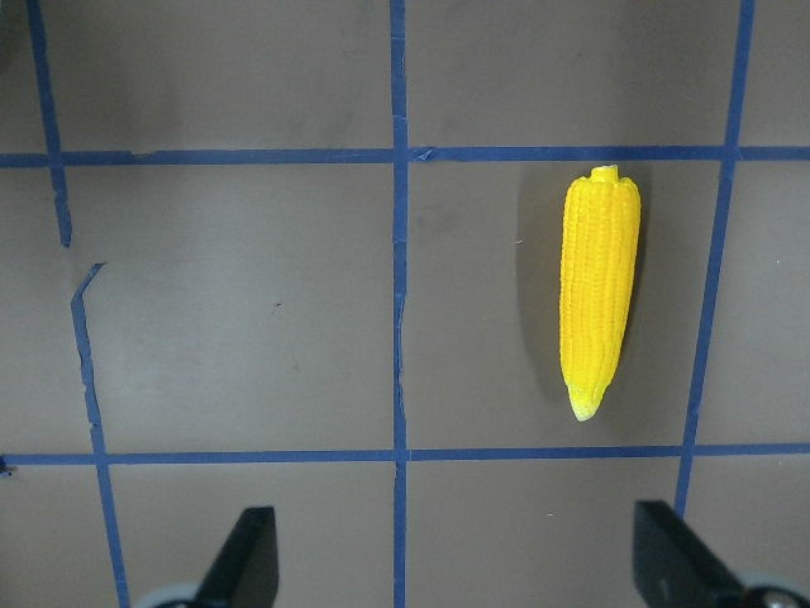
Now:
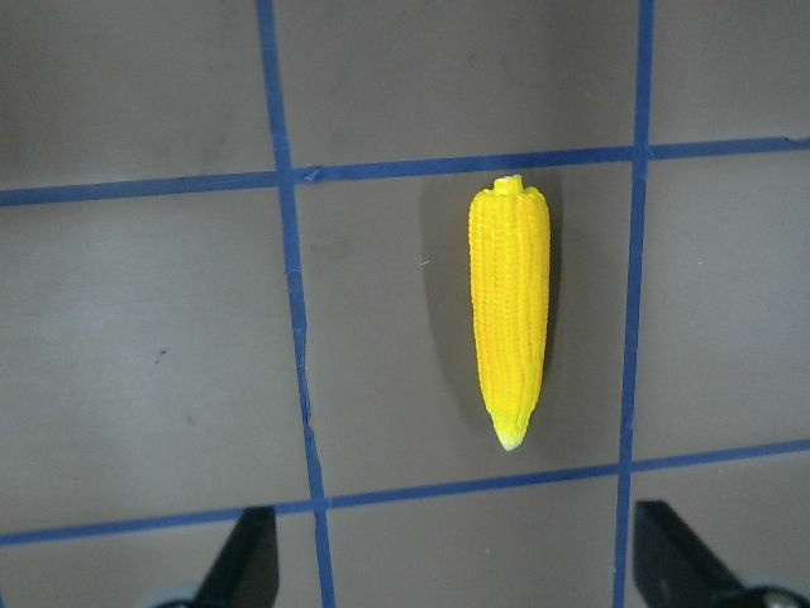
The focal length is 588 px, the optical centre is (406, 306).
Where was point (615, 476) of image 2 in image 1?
[678, 458]
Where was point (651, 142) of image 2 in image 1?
[740, 144]
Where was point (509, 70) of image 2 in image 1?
[613, 68]
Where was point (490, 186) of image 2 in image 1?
[587, 174]
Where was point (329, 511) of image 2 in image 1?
[409, 462]
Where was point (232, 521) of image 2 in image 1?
[321, 463]
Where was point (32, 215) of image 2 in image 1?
[179, 175]
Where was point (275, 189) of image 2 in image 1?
[390, 165]
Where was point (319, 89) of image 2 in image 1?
[439, 77]
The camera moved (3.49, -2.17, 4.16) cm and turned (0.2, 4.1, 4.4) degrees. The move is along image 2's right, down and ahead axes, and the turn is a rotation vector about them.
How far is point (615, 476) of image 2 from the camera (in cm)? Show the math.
Match in image 1: (678, 458)
Lens distortion: small
With the camera's turn undone = (678, 458) rotated by (-0.2, -4.1, -4.4) degrees = (639, 436)
Shift in y = 436 - 476 = -40 px
Pixels from centre = 436 - 306 = 130 px
Depth = (focal length × move down - pixels from centre × move ahead) / shift = (588 × (-2.17) - 130 × 4.16) / (-40) = (-1275.96 - 540.8) / (-40) = -1816.76 / (-40) = 45.4 cm
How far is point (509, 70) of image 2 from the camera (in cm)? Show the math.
Match in image 1: (613, 68)
Lens distortion: small
With the camera's turn undone = (613, 68) rotated by (-0.2, -4.1, -4.4) degrees = (548, 62)
Shift in x = 548 - 509 = 39 px
Pixels from centre = 548 - 406 = 142 px
Depth = (focal length × move right - pixels from centre × move ahead) / shift = (588 × 3.49 - 142 × 4.16) / 39 = (2052.12 - 590.72) / 39 = 1461.4 / 39 = 37.5 cm
